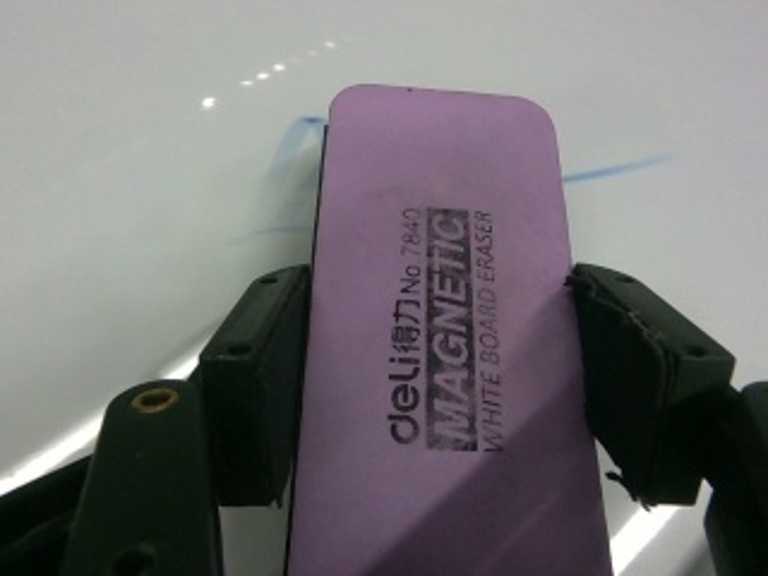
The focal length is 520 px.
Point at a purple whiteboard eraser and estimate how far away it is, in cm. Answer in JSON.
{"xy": [450, 469], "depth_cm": 7.7}
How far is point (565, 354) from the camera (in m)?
0.09
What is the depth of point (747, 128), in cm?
16.2
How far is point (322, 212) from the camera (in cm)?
9.1
